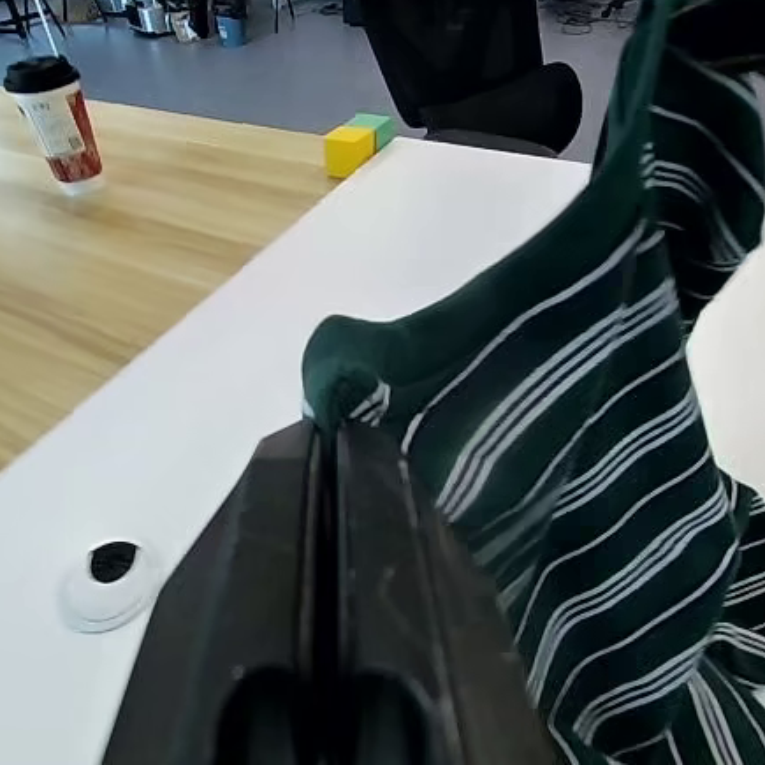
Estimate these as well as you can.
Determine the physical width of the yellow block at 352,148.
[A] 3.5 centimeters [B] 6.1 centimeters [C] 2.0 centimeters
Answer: [B]
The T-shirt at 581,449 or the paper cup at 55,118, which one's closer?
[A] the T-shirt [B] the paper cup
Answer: [A]
